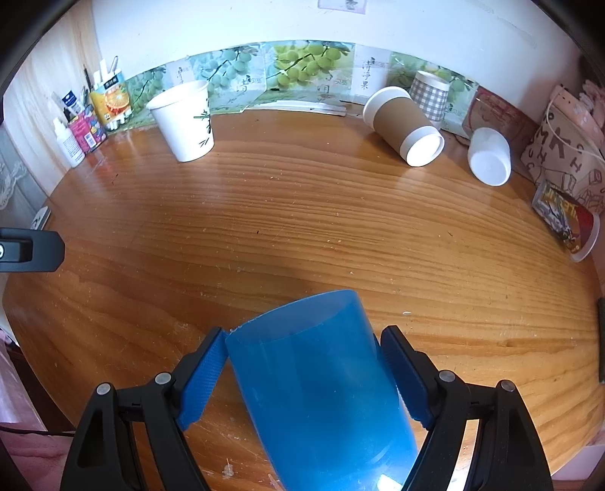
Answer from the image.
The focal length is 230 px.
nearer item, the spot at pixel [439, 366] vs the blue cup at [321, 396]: the blue cup at [321, 396]
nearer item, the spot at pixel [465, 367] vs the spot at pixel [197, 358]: the spot at pixel [197, 358]
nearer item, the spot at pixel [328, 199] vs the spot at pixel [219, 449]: the spot at pixel [219, 449]
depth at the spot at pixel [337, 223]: 18.4 centimetres
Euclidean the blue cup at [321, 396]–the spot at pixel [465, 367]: 12.4 centimetres
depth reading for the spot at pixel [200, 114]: 18.6 centimetres
